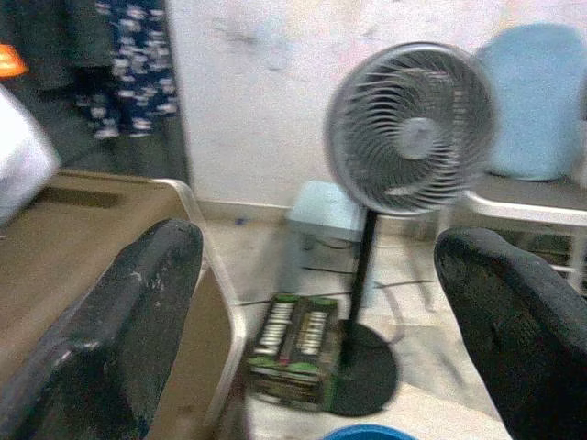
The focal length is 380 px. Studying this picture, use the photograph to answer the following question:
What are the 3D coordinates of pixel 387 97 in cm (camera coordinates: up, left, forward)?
(18.0, -13.4, 53.8)

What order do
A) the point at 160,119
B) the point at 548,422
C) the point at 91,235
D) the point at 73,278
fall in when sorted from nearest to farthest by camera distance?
the point at 548,422
the point at 73,278
the point at 91,235
the point at 160,119

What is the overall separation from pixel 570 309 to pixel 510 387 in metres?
0.021

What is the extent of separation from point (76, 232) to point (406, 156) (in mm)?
446

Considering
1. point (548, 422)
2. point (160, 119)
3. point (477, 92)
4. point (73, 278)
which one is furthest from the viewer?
point (160, 119)

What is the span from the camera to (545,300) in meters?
0.063

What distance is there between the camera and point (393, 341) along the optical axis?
1055 mm

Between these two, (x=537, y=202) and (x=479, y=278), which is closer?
(x=479, y=278)

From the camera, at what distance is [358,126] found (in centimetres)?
55.2

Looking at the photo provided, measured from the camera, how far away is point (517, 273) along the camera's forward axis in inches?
2.74

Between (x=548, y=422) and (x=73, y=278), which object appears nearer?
(x=548, y=422)

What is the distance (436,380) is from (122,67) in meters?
1.083

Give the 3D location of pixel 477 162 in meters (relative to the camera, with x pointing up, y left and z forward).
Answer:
(0.090, -0.279, 0.564)

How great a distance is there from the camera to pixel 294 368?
821 mm

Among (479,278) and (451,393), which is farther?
(451,393)

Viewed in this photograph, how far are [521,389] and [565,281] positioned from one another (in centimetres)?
2.1

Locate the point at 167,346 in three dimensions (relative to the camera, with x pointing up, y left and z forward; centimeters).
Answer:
(-2.7, 2.7, 7.9)

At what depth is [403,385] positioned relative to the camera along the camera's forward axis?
941 mm

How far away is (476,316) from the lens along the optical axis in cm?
8.3

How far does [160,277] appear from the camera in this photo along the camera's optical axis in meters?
0.071

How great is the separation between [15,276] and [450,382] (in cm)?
99.1

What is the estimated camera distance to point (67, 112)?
84.0 centimetres

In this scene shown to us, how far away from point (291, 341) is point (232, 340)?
483mm
